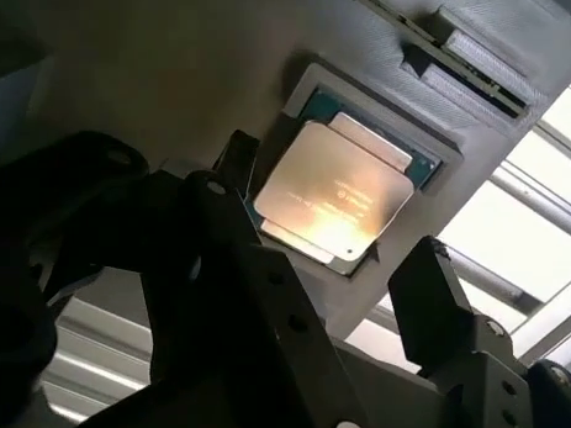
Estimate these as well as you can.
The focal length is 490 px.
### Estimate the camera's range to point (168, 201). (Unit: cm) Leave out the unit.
10.8

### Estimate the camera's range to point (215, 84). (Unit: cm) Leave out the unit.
15.6

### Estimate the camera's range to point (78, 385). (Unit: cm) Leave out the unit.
24.0

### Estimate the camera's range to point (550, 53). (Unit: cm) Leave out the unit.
14.3

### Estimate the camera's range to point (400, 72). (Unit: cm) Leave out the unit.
15.0

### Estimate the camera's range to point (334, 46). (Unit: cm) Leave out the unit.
14.8

